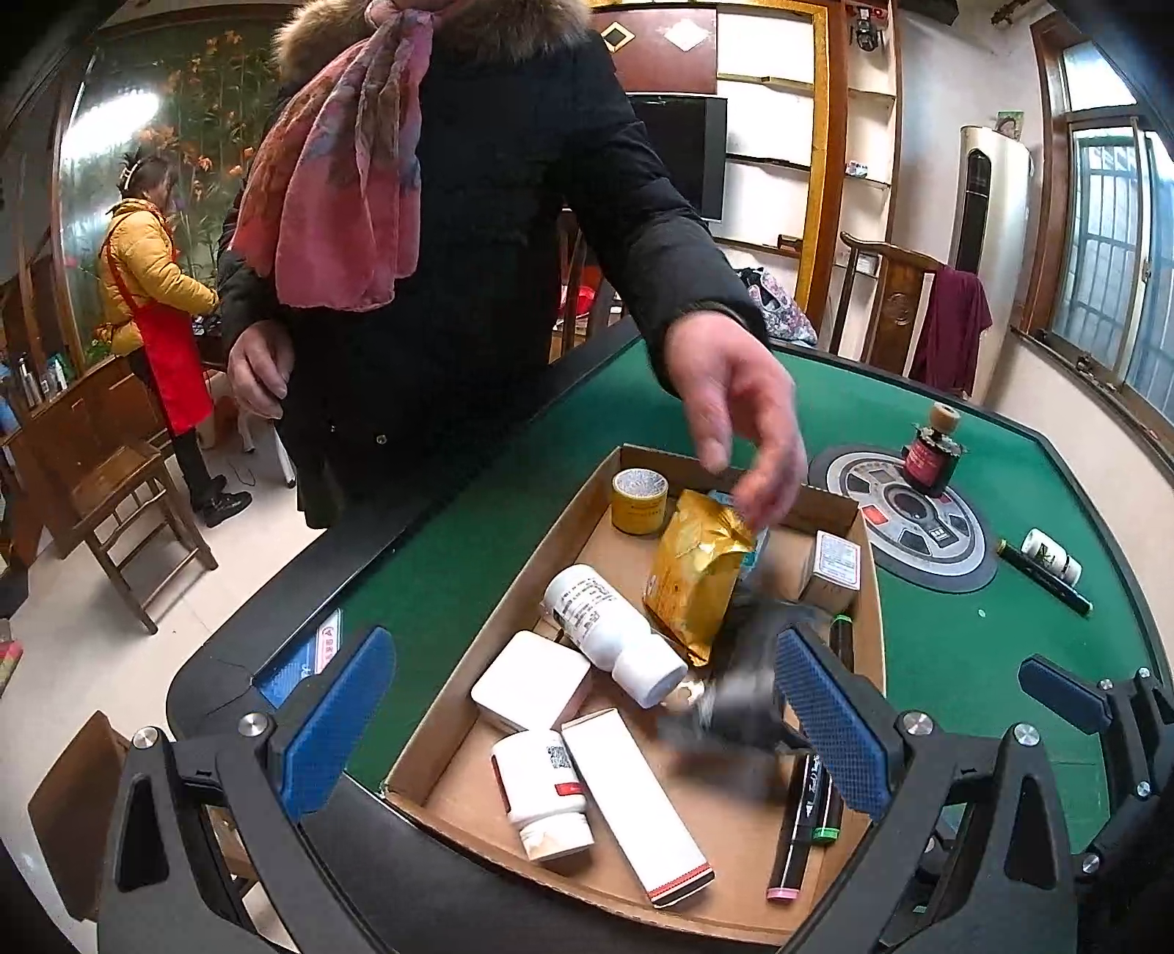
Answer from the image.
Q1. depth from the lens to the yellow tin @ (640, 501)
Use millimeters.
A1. 308 mm

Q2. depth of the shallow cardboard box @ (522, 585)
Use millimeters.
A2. 246 mm

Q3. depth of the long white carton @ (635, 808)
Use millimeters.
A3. 151 mm

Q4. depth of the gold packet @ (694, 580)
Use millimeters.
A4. 219 mm

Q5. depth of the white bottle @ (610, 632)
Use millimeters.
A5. 210 mm

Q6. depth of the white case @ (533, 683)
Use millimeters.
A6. 204 mm

